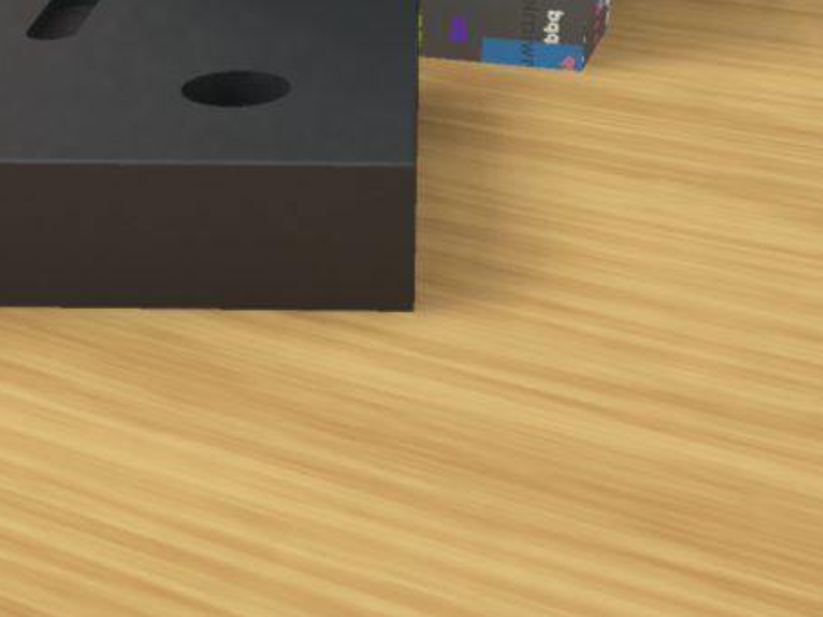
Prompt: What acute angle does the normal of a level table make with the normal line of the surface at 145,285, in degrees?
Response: 90

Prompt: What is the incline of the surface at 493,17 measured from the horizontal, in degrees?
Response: 90

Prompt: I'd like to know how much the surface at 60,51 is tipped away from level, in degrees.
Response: 0

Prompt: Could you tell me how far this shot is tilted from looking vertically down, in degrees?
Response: 63

